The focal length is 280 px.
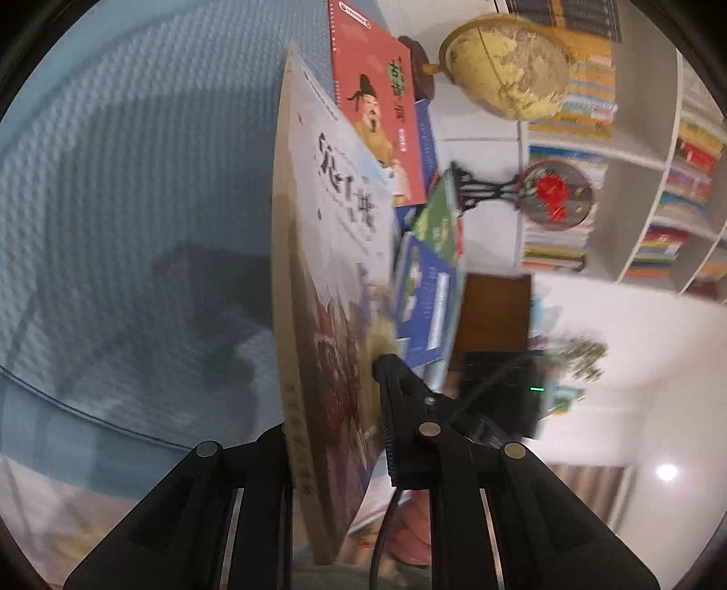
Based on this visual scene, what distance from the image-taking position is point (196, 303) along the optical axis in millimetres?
112

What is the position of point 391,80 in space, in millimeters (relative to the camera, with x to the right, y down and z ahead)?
(33, -234, 222)

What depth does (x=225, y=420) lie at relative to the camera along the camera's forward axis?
129 mm

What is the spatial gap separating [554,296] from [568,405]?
0.773m

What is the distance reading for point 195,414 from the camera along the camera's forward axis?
11.2 cm

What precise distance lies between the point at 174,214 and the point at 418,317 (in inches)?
11.71

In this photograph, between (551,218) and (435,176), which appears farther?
(551,218)

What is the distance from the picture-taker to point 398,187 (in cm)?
26.0

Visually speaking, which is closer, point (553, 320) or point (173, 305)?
point (173, 305)

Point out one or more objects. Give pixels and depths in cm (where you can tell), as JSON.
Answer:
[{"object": "pale picture book", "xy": [327, 281]}, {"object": "stand", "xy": [556, 192], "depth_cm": 49.7}, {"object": "globe", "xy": [504, 68]}, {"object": "red book", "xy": [377, 105], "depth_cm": 21.0}, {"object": "blue book", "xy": [425, 305], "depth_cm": 35.7}, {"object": "green book", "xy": [438, 217], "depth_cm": 38.3}]

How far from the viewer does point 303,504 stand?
63mm

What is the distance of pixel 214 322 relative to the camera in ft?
0.401

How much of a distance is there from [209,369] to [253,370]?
0.097 ft

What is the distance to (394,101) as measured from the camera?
0.235m

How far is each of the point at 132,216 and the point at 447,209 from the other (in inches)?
17.49

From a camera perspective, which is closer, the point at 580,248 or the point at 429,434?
the point at 429,434

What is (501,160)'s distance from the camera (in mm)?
518

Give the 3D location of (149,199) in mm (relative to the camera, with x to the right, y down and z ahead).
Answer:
(-84, -42, 83)
